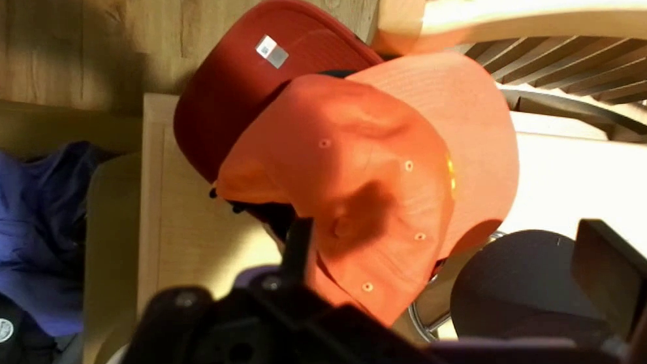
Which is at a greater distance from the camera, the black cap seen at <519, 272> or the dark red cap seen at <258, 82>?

The dark red cap.

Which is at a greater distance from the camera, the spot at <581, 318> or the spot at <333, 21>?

The spot at <333, 21>.

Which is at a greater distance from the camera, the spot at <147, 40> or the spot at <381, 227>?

The spot at <147, 40>.

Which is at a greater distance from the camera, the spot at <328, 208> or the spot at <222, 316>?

The spot at <328, 208>.

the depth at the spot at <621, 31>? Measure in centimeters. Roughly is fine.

About 37 cm.

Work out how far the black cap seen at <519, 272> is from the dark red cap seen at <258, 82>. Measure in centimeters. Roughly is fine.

About 27 cm.

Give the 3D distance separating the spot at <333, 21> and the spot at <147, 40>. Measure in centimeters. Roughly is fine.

About 95 cm.

